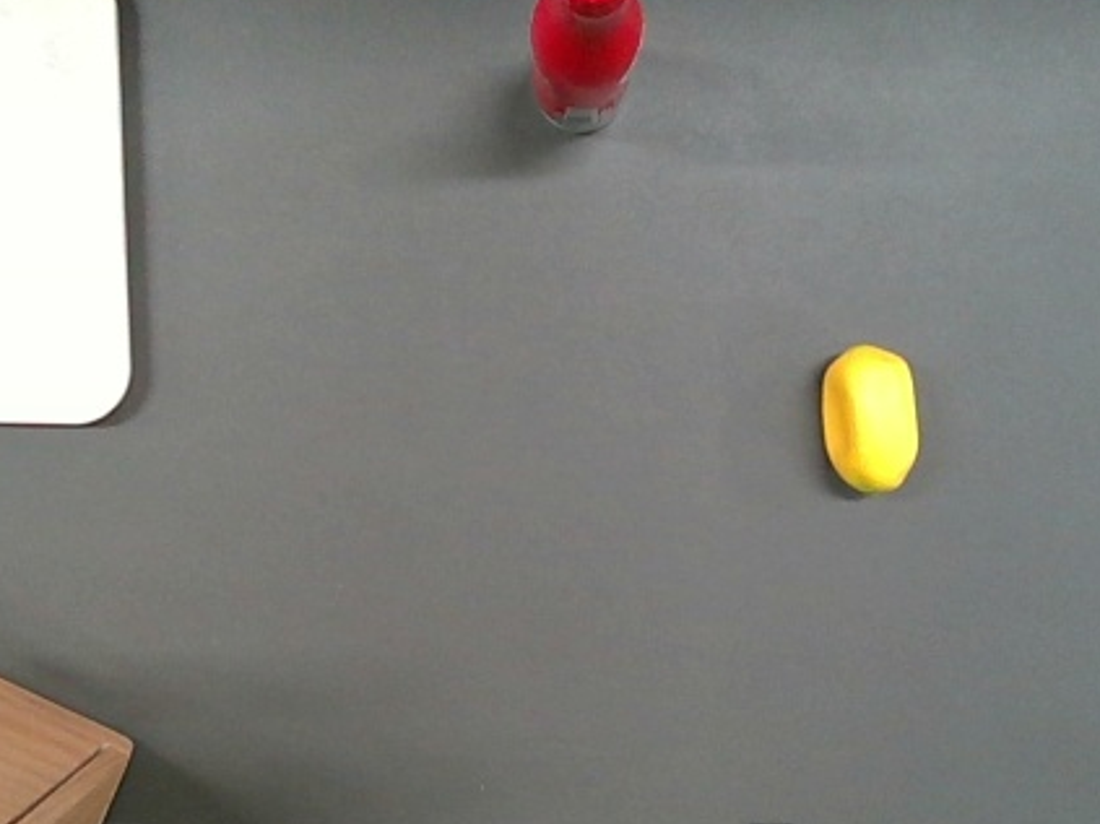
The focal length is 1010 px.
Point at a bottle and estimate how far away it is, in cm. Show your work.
Pixel: (586, 19)
Opposite edges: (531, 31), (641, 31)
Size in the image = 641 - 531 = 110 px
Real size ≈ 4.7 cm
Distance = focal length × real size / size in the image = 1010 × 4.7 / 110 = 43.2 cm
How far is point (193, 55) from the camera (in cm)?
56.1
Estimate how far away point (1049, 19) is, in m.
0.55
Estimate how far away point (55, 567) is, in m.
0.61
